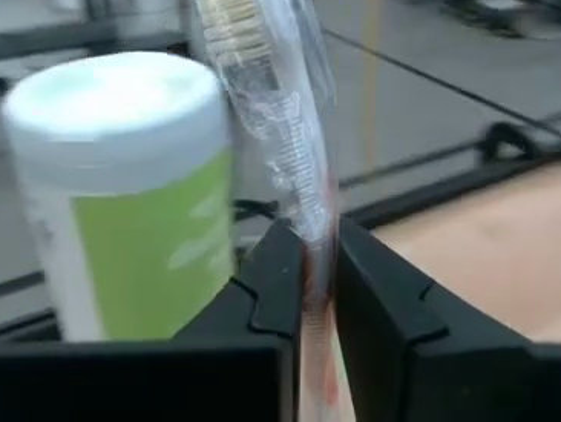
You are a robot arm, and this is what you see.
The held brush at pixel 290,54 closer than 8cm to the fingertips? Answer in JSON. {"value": true}
